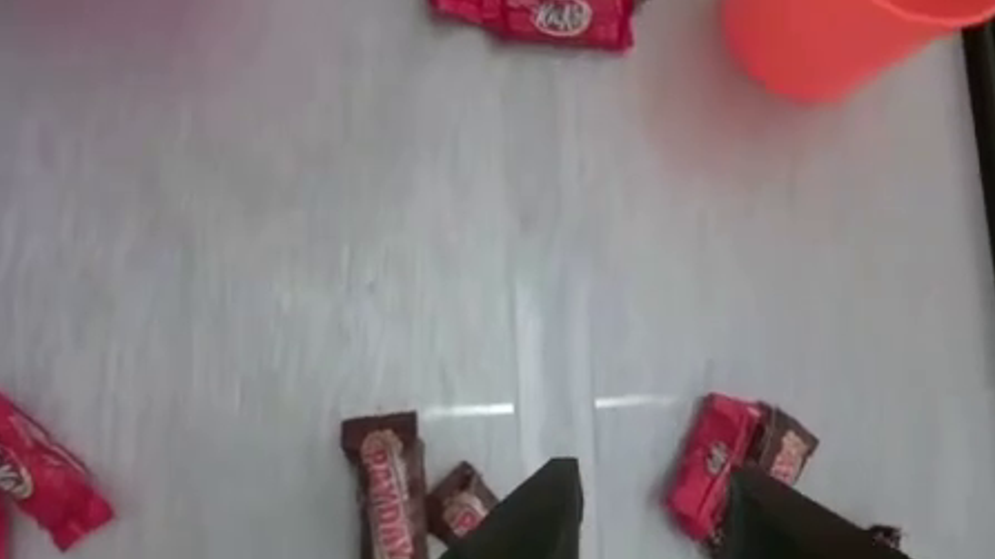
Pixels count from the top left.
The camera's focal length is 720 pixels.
Moving from the dark brown bar @ [386, 504] to the red bar @ [713, 464], does the horizontal pixel coordinate increase?
A) yes
B) no
A)
Project the centers of the dark brown bar @ [386, 504] and the red bar @ [713, 464] onto the image's horizontal axis. Which end of the resulting interval, left or right, comes from the dark brown bar @ [386, 504]?
A) left
B) right
A)
